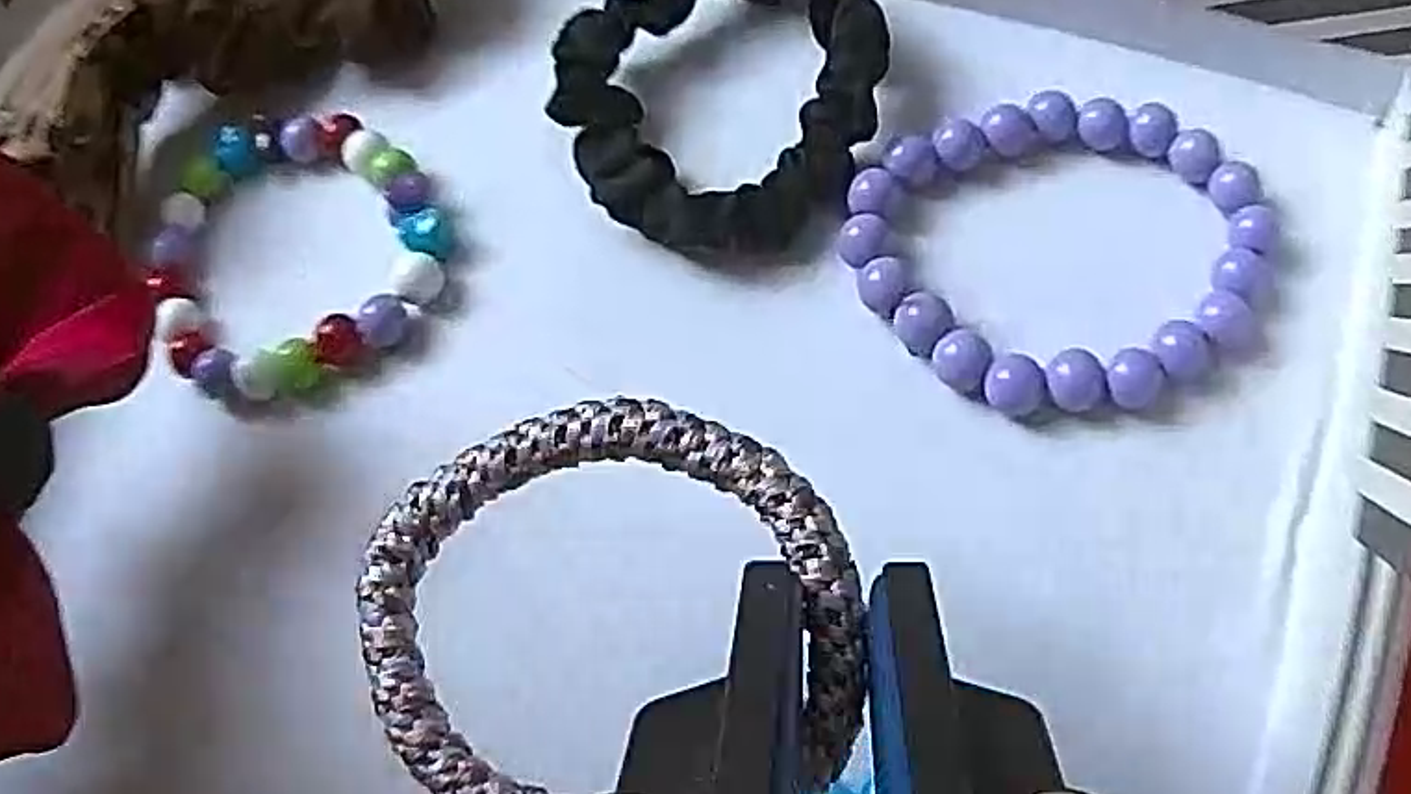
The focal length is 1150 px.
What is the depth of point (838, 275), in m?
0.192
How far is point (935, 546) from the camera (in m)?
0.167
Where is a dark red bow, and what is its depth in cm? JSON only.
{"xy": [12, 295], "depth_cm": 16.0}
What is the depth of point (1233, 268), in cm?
17.6
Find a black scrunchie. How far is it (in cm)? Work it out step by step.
Pixel: (629, 179)
Edge pixels: (588, 189), (882, 12)
Size in pixels = √((882 − 588)² + (189 − 12)²) = 343 px
Actual size ≈ 6.1 cm
Distance from the camera = focal length × actual size / size in pixels = 1150 × 6.1 / 343 = 20.5 cm
